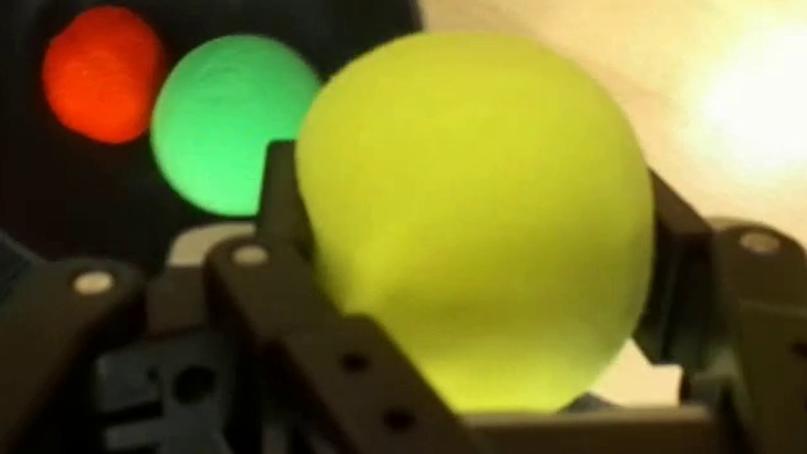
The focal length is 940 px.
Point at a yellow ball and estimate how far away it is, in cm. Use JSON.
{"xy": [469, 158], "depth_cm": 14.0}
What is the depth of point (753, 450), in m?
0.09
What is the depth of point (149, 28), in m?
0.32
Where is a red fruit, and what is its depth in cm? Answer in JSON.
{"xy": [104, 55], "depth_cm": 30.0}
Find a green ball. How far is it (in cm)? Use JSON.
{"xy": [241, 87], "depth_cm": 28.6}
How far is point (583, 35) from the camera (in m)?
0.32
